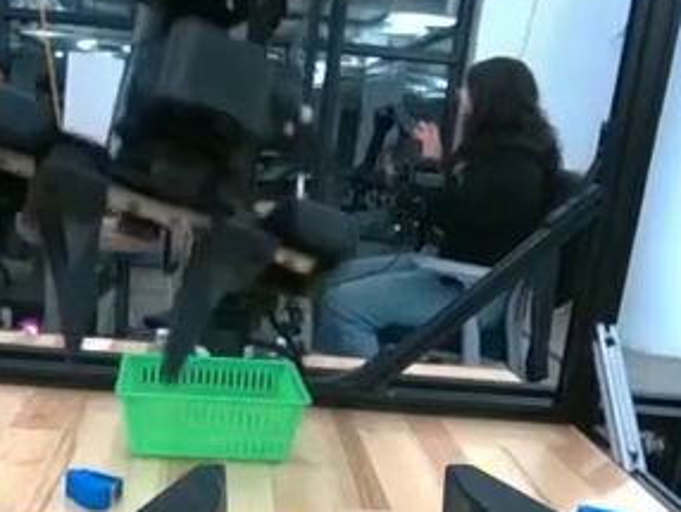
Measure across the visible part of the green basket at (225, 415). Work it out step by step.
Actual size ≈ 14.0 cm
Edge pixels: (124, 404), (302, 411)
Size in the image = √((302 - 124)² + (411 - 404)²) = 178 px
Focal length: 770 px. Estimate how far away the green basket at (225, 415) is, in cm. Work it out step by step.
Depth = focal length · actual size / size in the image = 770 · 14.0 / 178 = 60.6 cm
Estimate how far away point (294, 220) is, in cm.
35.7
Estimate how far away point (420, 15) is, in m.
4.386
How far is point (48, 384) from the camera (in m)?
0.760
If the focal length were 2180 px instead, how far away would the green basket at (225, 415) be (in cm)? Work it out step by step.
Depth = focal length · actual size / size in the image = 2180 · 14.0 / 178 = 171.5 cm
